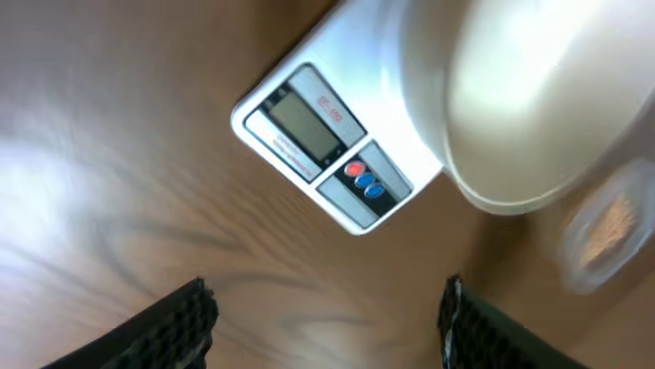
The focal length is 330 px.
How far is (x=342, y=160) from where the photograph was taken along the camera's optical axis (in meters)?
0.236

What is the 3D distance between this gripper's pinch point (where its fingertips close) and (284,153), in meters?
0.138

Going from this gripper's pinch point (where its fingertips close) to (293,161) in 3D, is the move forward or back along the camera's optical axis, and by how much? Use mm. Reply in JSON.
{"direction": "forward", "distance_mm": 129}

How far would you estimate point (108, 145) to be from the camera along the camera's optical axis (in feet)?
0.618

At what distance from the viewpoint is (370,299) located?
0.357m

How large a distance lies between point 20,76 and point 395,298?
35.9 centimetres

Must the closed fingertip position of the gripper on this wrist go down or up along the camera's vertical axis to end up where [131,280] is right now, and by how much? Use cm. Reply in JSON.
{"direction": "down", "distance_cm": 3.4}

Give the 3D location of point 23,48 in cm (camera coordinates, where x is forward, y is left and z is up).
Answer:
(15.5, 14.5, 6.4)

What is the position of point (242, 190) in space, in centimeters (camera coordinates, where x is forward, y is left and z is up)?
(23.5, 6.3, -0.4)

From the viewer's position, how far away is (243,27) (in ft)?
0.616

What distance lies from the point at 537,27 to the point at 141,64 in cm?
24.2

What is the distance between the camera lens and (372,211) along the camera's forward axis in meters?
0.273

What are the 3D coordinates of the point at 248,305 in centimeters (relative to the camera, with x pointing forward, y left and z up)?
(28.9, 7.2, -10.6)

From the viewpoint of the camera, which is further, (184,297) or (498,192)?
(498,192)

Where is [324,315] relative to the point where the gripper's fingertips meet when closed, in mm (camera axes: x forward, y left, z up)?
(242, 5, -99)

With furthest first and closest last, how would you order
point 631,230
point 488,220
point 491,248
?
1. point 631,230
2. point 491,248
3. point 488,220

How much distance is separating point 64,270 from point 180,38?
16.4 centimetres

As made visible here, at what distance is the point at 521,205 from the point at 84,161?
0.842 ft

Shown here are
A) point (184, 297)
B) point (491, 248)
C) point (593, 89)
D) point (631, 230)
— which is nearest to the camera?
point (184, 297)

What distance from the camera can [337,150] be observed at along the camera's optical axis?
0.231 metres

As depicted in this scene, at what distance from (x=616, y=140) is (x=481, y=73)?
94mm

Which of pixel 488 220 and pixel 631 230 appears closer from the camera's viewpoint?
pixel 488 220

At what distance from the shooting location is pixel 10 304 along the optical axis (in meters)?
0.208

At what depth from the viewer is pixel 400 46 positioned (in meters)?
0.203

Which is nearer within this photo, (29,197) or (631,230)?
(29,197)

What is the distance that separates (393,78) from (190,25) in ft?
0.400

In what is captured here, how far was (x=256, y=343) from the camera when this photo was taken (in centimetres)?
31.6
